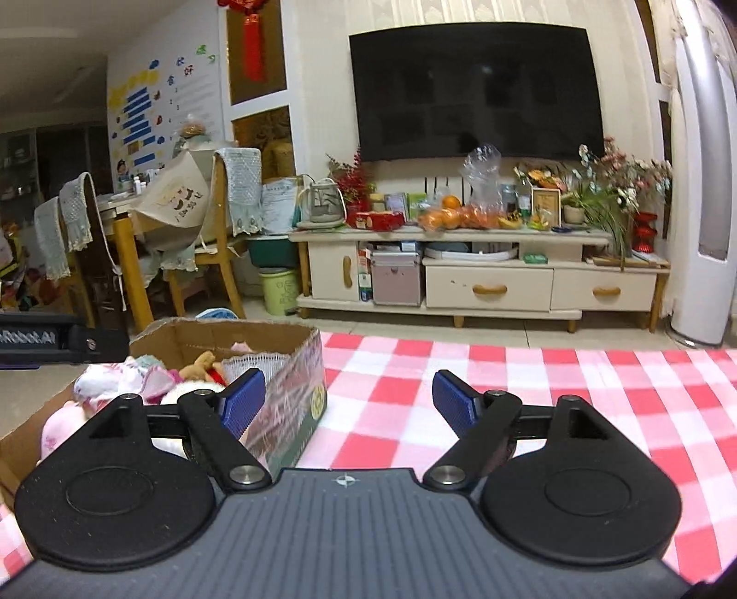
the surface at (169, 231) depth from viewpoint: 1.47 m
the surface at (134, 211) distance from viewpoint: 1.26 m
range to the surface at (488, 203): 1.29 m
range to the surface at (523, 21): 1.09 m
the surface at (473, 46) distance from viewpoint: 1.19 m
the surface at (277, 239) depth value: 1.62 m
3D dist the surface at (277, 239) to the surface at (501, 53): 1.38 m
